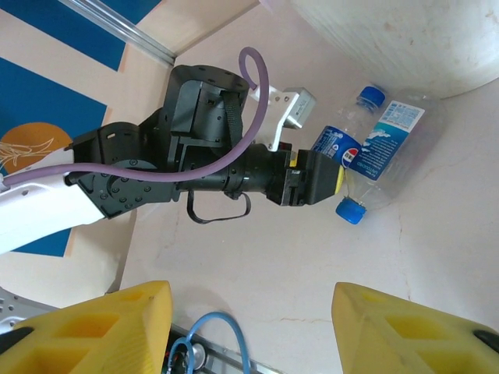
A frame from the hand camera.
Prompt: so where's the blue label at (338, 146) relative to the camera? x, y, z please, in inches, axes x right, y down, z forward.
Response: (4.3, -2.0, 14.7)

Prompt: Determine the 3D coordinates of the bottle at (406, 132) in the camera frame, defined as x right, y down, z forward, and express them in inches.
Response: (6.6, -2.3, 12.7)

